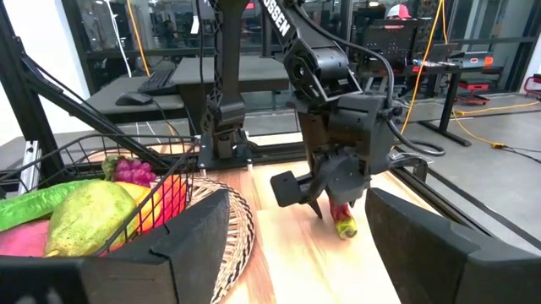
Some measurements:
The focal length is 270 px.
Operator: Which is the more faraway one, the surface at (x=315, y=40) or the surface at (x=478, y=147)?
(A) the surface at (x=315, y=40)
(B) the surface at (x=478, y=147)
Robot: (B) the surface at (x=478, y=147)
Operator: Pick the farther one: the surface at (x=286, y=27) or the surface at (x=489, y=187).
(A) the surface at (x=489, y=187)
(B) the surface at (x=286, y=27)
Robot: (A) the surface at (x=489, y=187)
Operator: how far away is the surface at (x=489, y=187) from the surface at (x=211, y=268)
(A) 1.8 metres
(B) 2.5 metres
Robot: (B) 2.5 metres
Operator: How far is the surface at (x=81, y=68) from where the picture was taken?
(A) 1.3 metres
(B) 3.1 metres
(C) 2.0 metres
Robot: (B) 3.1 metres
